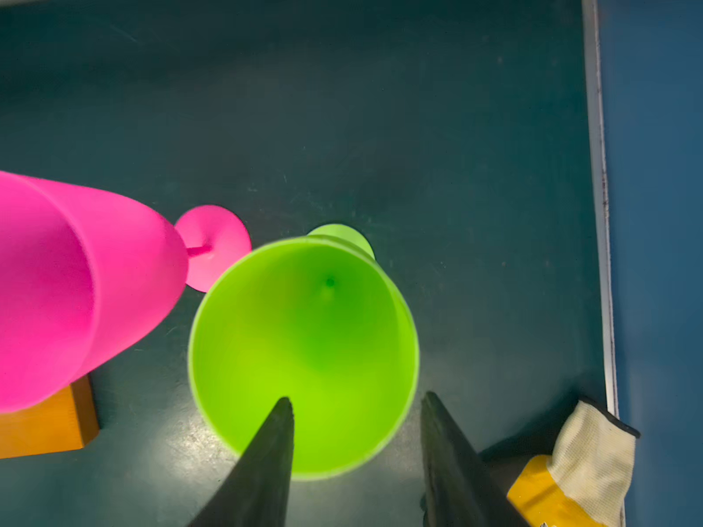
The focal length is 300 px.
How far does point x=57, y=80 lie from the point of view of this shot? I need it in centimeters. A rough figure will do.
25 cm
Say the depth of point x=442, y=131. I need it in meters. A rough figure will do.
0.25 m
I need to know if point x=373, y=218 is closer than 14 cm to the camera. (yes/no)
No
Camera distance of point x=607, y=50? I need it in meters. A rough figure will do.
0.25 m
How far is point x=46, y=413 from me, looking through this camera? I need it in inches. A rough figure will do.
11 in
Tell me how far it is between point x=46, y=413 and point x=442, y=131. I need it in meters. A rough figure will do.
0.43 m
